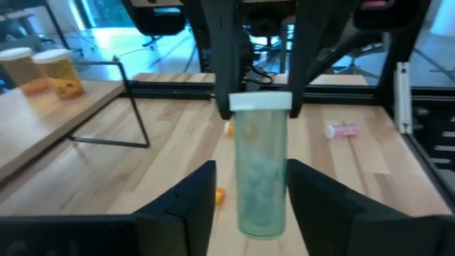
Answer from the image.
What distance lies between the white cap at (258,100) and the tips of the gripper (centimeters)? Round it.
About 4cm straight-line.
